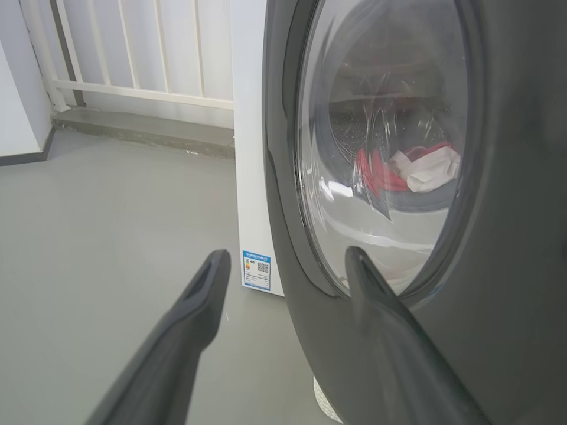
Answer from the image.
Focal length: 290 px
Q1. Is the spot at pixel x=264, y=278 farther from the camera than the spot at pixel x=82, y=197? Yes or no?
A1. No.

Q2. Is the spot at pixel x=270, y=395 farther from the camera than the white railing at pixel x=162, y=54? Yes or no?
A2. No.

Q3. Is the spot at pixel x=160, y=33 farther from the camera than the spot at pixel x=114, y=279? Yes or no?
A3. Yes.

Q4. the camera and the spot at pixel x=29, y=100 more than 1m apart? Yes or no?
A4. Yes.

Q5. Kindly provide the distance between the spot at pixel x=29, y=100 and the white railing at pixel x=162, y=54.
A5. 0.66m.

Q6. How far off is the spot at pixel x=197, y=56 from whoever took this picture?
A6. 1.29m.

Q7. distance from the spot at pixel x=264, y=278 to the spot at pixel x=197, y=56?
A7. 1.08m.

